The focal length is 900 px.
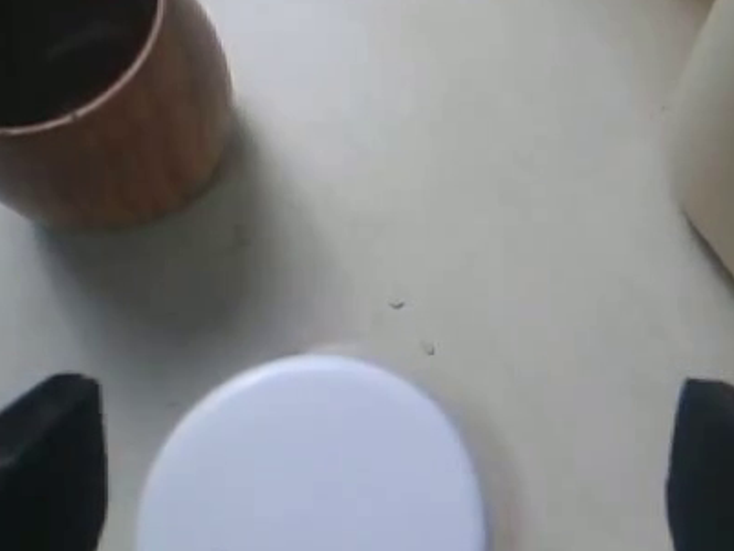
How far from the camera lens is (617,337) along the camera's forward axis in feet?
0.82

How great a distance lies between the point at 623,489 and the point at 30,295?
0.17 metres

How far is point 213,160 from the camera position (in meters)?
0.25

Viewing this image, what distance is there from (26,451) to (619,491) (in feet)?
0.59

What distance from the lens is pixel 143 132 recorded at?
0.21 metres

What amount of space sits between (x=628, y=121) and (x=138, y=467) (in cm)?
17.1

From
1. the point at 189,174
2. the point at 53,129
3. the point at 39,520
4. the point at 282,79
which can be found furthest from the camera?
the point at 282,79

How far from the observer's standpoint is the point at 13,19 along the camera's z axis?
0.24 m

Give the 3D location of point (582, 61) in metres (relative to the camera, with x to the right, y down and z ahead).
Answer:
(0.067, -0.066, 0.273)

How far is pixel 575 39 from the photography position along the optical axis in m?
0.28

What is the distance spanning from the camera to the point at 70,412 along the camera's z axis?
0.11 meters

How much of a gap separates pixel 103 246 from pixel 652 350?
0.523ft

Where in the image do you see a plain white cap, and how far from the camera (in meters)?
(310, 517), 0.099 meters

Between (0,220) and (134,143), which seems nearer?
(134,143)

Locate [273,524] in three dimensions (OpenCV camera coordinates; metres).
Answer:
(-0.010, 0.026, 0.099)

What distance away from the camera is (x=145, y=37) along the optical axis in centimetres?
25.1

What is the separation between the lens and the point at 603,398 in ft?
0.81

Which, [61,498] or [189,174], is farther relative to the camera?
[189,174]
